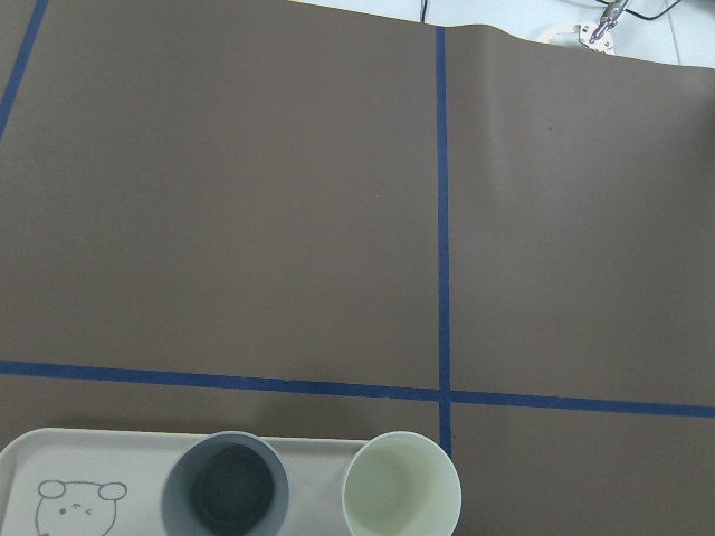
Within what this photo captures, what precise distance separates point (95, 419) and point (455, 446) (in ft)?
0.917

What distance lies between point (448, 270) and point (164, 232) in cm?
25.2

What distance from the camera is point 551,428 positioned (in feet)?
1.453

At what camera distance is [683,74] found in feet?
1.986

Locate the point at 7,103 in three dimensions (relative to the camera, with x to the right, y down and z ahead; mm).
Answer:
(-310, -148, 456)

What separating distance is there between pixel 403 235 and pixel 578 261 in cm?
17.3

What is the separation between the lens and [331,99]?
20.26 inches

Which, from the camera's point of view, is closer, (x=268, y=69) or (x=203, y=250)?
(x=203, y=250)

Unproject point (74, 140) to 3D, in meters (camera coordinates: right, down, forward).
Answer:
(-0.250, -0.115, 0.456)

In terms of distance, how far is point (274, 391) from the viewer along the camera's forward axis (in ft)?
1.361

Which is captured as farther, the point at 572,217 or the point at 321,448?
the point at 572,217

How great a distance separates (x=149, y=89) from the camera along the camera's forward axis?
1.589 feet

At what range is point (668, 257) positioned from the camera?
520 millimetres

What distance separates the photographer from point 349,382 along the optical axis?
1.401 ft

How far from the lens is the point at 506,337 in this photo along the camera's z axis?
46.3 cm

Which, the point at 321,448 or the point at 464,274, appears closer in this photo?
the point at 321,448

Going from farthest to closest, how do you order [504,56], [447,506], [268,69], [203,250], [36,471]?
[504,56] → [268,69] → [203,250] → [36,471] → [447,506]

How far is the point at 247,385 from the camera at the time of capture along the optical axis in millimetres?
413

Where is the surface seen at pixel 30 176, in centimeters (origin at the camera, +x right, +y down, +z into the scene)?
(-27.7, -8.0, 43.8)

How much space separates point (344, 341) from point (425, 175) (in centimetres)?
18.2

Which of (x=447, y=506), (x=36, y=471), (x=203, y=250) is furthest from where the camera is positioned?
(x=203, y=250)

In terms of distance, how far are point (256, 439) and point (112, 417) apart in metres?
0.138
